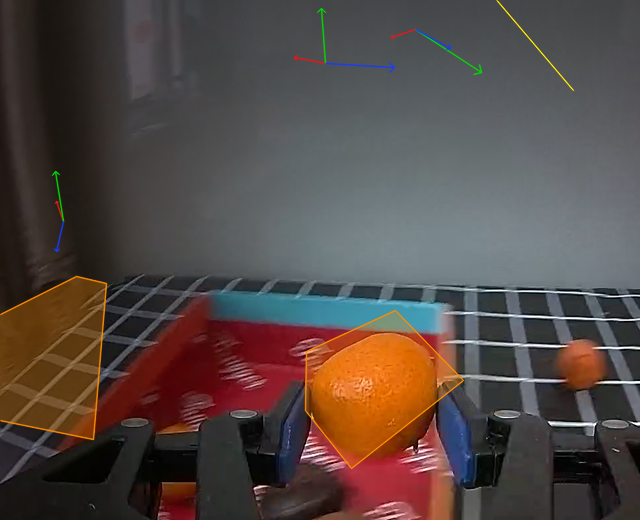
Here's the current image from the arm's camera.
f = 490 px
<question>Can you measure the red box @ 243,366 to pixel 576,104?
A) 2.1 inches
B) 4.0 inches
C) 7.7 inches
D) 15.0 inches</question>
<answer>D</answer>
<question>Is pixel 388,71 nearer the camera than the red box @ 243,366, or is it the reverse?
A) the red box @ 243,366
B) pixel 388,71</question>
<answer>A</answer>
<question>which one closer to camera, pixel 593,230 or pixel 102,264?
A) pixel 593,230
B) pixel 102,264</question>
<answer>A</answer>
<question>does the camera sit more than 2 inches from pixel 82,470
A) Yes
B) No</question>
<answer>A</answer>
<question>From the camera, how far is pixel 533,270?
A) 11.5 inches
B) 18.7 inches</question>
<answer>B</answer>
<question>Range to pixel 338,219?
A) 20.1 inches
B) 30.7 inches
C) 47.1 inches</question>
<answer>A</answer>
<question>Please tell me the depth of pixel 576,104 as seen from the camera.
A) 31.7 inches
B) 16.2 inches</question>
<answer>B</answer>
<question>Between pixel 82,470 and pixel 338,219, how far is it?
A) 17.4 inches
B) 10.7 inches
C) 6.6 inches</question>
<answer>A</answer>
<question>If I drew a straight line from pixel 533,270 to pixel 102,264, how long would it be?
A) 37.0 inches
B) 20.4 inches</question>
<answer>B</answer>
